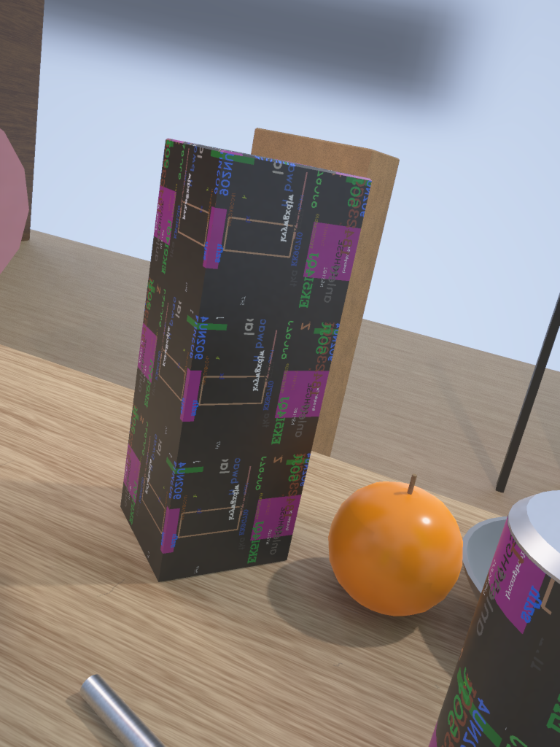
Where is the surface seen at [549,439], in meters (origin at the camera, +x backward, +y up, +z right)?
(-3.143, -0.322, 1.316)

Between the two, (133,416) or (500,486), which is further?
(500,486)

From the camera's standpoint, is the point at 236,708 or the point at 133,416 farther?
the point at 133,416

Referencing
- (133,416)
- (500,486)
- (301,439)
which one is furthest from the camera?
(500,486)

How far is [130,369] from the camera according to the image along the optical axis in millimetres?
2975

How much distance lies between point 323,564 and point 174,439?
0.393 ft

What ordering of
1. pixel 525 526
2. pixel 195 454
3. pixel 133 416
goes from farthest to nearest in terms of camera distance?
pixel 133 416, pixel 195 454, pixel 525 526

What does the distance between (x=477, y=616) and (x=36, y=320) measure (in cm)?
348.9

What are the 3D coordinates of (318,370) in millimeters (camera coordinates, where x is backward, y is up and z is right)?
(-312, 2, 19)

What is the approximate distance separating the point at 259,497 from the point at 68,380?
271mm

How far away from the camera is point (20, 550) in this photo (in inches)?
12.52

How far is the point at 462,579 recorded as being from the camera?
0.366 metres

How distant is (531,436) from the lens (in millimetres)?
3134

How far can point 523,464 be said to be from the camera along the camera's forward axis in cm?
278.1

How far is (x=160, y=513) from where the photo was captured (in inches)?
12.27

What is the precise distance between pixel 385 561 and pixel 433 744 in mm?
90

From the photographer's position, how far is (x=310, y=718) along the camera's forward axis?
0.255 m

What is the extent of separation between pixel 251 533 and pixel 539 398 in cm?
377.8

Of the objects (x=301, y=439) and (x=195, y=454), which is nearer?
(x=195, y=454)

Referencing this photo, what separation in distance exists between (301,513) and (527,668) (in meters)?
0.236

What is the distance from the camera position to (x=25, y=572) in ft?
0.997

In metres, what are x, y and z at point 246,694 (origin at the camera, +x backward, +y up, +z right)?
(-0.260, -0.130, -0.014)

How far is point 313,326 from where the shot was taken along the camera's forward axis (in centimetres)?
30.1
